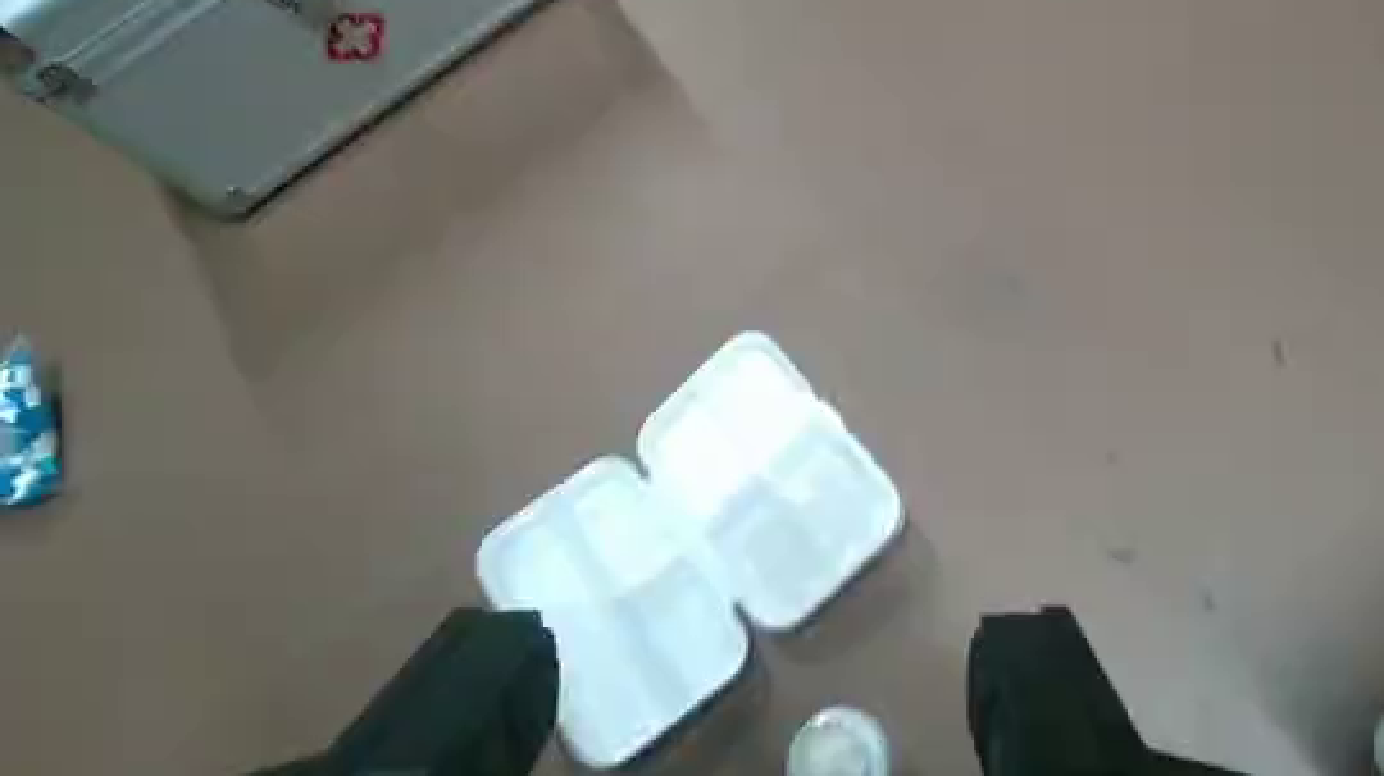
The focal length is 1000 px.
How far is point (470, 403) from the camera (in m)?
0.467
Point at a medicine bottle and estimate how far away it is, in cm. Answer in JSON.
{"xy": [839, 761], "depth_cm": 32.2}
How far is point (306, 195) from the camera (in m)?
0.546
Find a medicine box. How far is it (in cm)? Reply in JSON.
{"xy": [693, 544], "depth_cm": 39.9}
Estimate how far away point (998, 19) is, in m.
0.487
